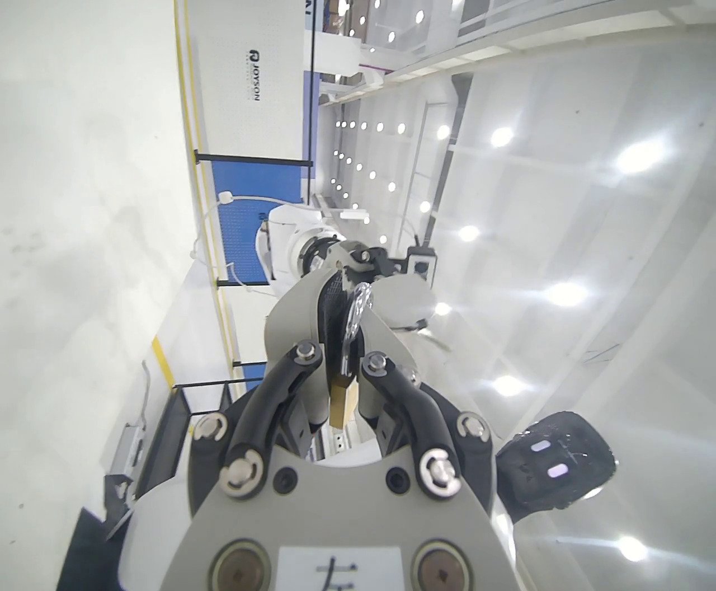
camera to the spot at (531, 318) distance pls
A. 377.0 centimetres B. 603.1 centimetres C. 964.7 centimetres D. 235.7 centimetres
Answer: B
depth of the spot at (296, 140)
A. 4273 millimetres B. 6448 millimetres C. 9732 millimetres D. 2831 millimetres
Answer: D
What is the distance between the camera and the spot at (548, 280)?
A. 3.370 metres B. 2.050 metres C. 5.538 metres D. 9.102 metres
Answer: C
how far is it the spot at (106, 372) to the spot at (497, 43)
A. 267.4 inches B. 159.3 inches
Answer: A
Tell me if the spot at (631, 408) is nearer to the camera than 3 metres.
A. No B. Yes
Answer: A
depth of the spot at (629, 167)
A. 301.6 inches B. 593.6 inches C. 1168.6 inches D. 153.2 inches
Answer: D
